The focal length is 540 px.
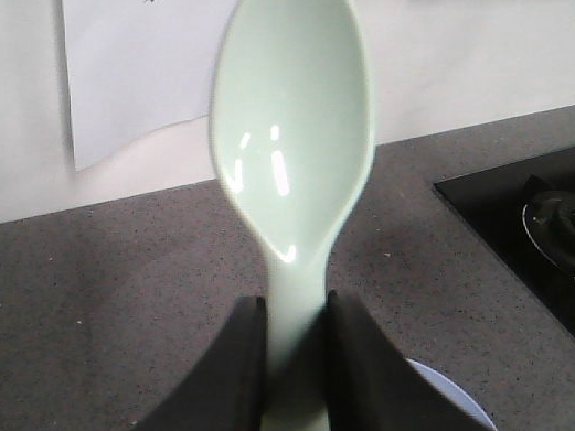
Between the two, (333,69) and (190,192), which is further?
(190,192)

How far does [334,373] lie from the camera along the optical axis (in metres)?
0.102

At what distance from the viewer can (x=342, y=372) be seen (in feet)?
0.314

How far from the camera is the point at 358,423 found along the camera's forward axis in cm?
8.2

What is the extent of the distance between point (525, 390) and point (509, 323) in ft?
0.271

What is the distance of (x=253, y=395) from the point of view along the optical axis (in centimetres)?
8.6

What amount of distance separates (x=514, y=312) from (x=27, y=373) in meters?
0.524

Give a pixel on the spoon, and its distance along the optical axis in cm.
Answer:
[290,117], 13.3 cm

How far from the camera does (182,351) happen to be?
21.15 inches

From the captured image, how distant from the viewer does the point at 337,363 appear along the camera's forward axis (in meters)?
0.100

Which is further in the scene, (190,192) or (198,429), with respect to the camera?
(190,192)

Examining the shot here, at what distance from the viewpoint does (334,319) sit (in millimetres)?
105

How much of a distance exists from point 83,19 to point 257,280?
1.043 feet

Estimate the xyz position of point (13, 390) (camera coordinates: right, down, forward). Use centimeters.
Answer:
(-23.4, 15.0, 48.2)

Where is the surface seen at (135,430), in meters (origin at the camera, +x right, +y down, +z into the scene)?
(-0.019, 0.027, 0.072)

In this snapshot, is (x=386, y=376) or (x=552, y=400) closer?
(x=386, y=376)

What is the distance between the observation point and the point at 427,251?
0.697 meters

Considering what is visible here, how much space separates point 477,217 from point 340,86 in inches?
26.35
